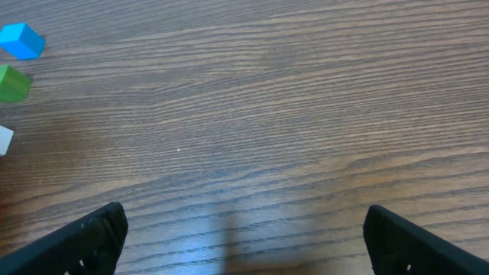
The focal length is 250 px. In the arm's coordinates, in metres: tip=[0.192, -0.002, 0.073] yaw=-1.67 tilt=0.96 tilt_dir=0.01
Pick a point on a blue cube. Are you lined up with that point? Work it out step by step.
Blue cube: at (21, 41)
Where the gripper would land if lowered vertically: (260, 237)
Error right in the image ≈ -0.260 m
Error up in the image ≈ 0.193 m
Image right, in the arm's axes = (cos(yaw), sin(yaw)) = (cos(-1.67), sin(-1.67)) = (-0.099, -0.995)
Image up, in the arm's axes = (-sin(yaw), cos(yaw)) = (0.995, -0.099)
Move = error right × image right + error up × image up = -0.260 × (-0.099, -0.995) + 0.193 × (0.995, -0.099) = (0.218, 0.240) m
Target = tip + move = (0.192, -0.002) + (0.218, 0.240) = (0.410, 0.238) m
Distance to move = √(0.218² + 0.240²) = 0.324 m
Lined up (within 0.02 m)? 0.324 ≥ 0.02, so no
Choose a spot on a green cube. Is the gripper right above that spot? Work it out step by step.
Green cube: at (14, 81)
Where the gripper would land if lowered vertically: (260, 237)
Error right in the image ≈ -0.249 m
Error up in the image ≈ 0.141 m
Image right, in the arm's axes = (cos(yaw), sin(yaw)) = (cos(-1.67), sin(-1.67)) = (-0.099, -0.995)
Image up, in the arm's axes = (-sin(yaw), cos(yaw)) = (0.995, -0.099)
Move = error right × image right + error up × image up = -0.249 × (-0.099, -0.995) + 0.141 × (0.995, -0.099) = (0.165, 0.234) m
Target = tip + move = (0.192, -0.002) + (0.165, 0.234) = (0.357, 0.232) m
Distance to move = √(0.165² + 0.234²) = 0.286 m
Lined up (within 0.02 m)? 0.286 ≥ 0.02, so no
